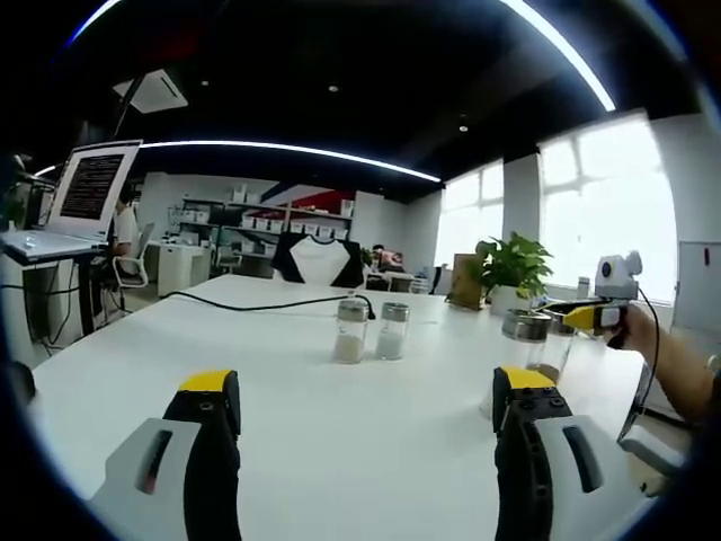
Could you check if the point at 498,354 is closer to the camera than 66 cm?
Yes
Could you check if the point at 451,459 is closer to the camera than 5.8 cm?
No
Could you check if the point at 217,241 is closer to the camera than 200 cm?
No
